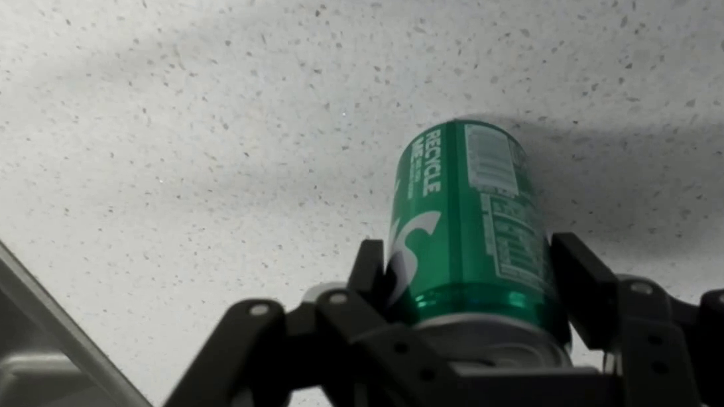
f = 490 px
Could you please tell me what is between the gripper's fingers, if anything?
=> A green drink can is between the gripper's fingers.
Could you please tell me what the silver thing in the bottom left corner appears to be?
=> It appears to be part of a metal sink.
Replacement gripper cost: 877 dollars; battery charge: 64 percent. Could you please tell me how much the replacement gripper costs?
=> The replacement gripper costs 877 dollars.
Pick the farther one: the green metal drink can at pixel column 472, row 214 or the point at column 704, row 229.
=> the point at column 704, row 229
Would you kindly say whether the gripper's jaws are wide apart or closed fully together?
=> Wide apart
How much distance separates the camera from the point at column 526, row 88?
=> 189 mm
